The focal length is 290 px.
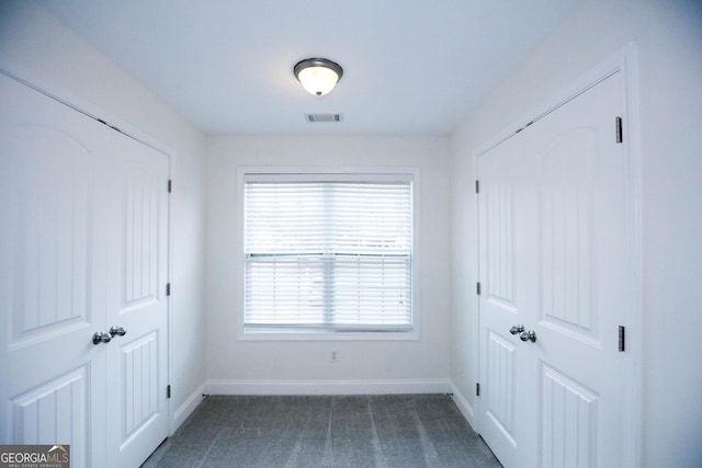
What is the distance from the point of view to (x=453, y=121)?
102 inches

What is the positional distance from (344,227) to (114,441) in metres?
2.21

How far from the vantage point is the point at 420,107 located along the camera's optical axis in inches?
90.8

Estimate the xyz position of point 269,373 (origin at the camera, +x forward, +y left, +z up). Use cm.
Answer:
(284, 80, -137)

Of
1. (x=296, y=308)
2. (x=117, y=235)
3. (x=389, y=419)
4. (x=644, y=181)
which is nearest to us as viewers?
(x=644, y=181)

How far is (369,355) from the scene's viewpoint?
2859mm

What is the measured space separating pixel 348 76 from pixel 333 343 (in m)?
2.33

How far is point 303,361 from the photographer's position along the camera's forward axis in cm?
285

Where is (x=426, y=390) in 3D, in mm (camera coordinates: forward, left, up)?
(2838, -737, -1538)

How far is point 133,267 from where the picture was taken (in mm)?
1897

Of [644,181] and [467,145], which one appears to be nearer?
[644,181]

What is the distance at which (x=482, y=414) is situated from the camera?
222 cm

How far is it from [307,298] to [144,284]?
137cm

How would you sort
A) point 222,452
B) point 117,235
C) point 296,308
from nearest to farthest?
1. point 117,235
2. point 222,452
3. point 296,308

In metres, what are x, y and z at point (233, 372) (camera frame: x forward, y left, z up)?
(2.85, 1.16, -1.36)

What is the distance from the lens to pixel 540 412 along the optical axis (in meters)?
1.57

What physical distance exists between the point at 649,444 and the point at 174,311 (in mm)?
2816

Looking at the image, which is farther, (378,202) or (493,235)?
(378,202)

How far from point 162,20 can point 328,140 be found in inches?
65.0

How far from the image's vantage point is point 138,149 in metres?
1.94

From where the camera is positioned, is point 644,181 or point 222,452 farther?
point 222,452

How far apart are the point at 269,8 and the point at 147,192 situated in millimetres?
1466

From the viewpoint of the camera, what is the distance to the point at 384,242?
9.57 feet
